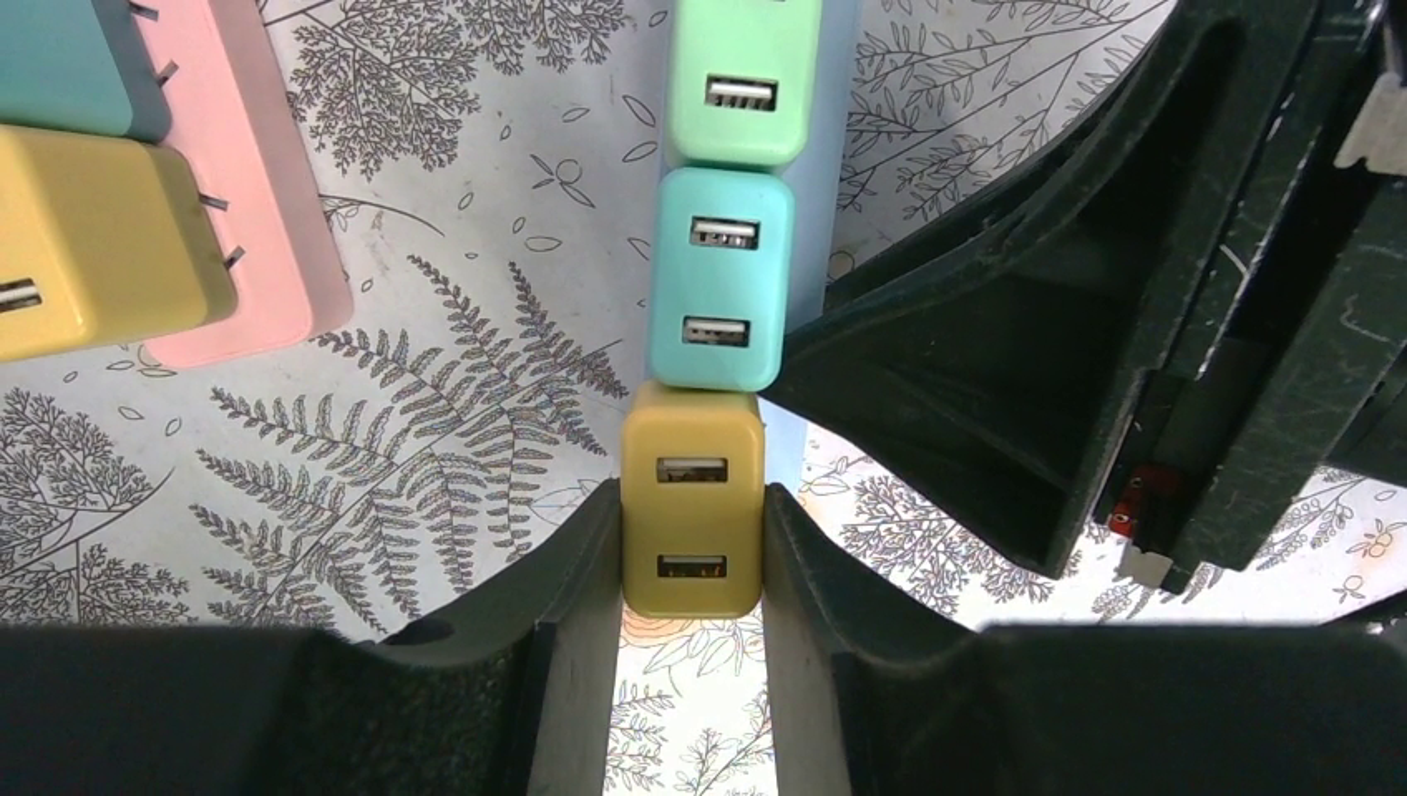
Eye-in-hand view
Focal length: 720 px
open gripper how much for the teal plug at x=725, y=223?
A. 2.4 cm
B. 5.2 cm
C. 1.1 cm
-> A
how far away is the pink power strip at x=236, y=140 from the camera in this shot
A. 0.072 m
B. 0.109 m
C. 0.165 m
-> C
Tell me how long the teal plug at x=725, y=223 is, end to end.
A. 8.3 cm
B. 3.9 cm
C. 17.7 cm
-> B
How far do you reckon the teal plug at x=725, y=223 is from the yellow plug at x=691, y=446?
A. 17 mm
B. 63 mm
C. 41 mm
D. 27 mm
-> C
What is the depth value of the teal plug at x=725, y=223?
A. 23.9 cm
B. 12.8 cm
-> B
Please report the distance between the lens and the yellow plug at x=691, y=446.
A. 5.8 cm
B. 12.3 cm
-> B
